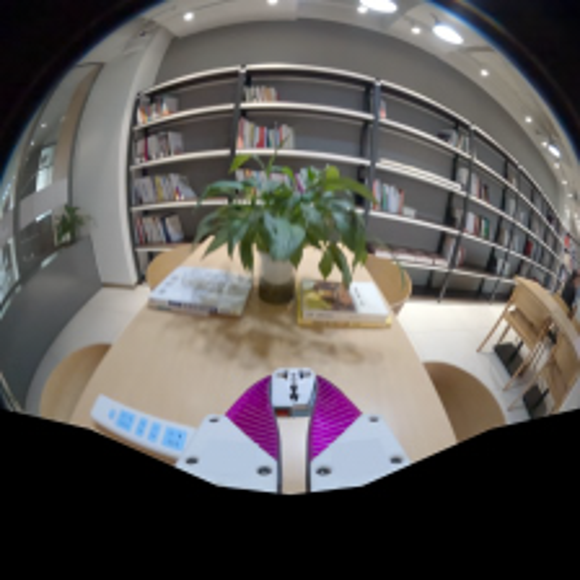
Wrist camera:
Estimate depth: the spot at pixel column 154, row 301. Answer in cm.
Approximately 49.7 cm.
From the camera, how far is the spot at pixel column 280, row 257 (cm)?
Approximately 34.3 cm.
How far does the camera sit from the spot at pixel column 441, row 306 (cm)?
Approximately 203.5 cm.
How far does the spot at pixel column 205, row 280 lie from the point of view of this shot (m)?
Approximately 0.579 m.
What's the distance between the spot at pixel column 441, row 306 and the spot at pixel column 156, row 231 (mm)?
Approximately 3041 mm.
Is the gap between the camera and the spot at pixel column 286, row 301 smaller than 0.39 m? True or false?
False.
